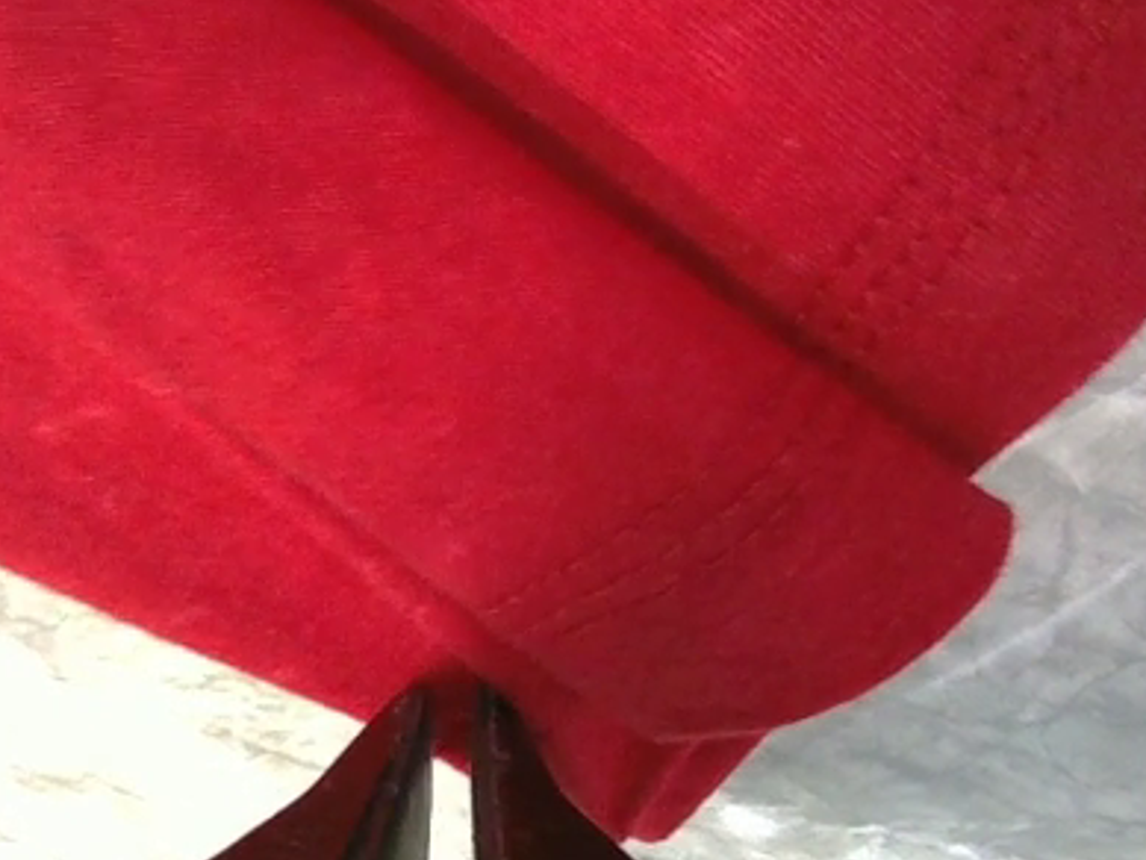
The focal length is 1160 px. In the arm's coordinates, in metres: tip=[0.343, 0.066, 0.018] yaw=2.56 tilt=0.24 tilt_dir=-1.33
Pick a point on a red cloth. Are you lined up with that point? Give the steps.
Red cloth: pixel (534, 287)
Where the gripper would land: (456, 689)
Offset right in the picture ≈ 0.010 m
Offset up in the picture ≈ 0.063 m
Picture right, in the arm's axes = (cos(yaw), sin(yaw)) = (cos(2.56), sin(2.56)) = (-0.836, 0.549)
Picture up, in the arm's axes = (-sin(yaw), cos(yaw)) = (-0.549, -0.836)
Move = offset right × picture right + offset up × picture up = 0.010 × (-0.836, 0.549) + 0.063 × (-0.549, -0.836) = (-0.043, -0.047) m
Goal = tip + move = (0.343, 0.066) + (-0.043, -0.047) = (0.300, 0.019) m
Distance to move = √((-0.043)² + (-0.047)²) = 0.064 m
Lined up (within 0.02 m)? 0.064 ≥ 0.02, so no
